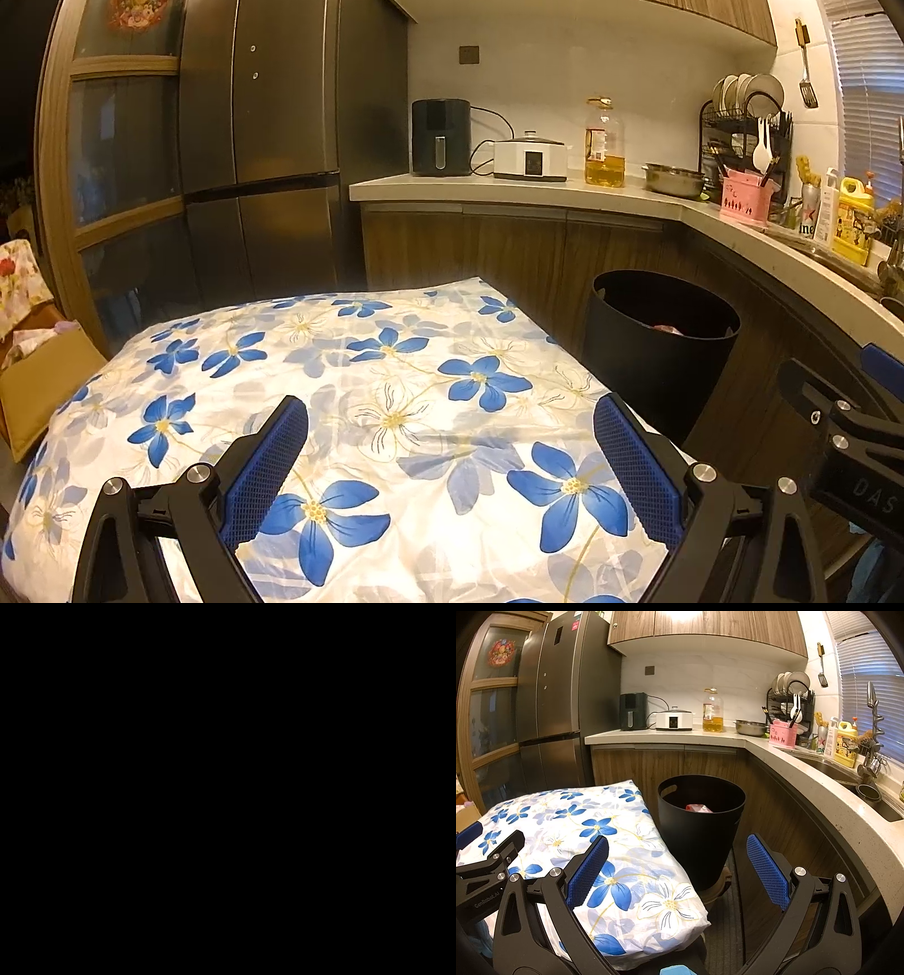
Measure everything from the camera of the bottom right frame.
Measured from the camera, the wooden counter at pixel (680, 737) is 890 mm away.
The distance between the lens and the point at (752, 772) is 786 mm.
Of the point at (684, 930) and the point at (621, 692), the lower depth value goes to the point at (684, 930).
In camera coordinates, the point at (617, 659) has a depth of 1091 mm.
